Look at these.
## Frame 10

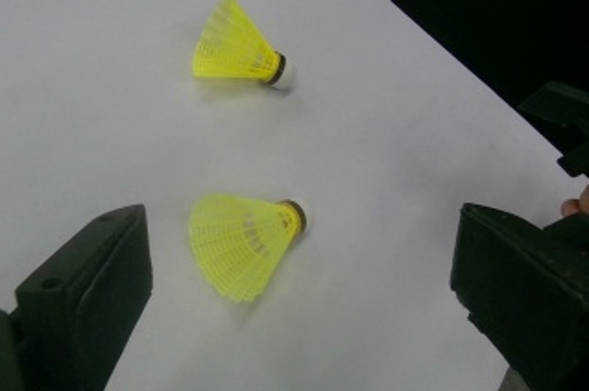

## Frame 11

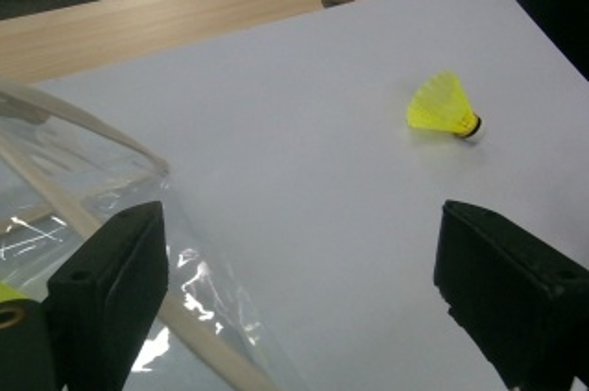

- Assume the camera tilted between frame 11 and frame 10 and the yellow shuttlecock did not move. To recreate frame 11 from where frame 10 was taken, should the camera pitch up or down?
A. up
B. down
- B.
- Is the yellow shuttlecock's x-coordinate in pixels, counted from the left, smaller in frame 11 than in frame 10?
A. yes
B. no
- B.
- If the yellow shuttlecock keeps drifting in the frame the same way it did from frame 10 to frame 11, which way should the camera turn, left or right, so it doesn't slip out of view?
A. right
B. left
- A.
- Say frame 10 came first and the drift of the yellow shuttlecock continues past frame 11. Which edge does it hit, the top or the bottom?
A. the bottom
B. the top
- B.
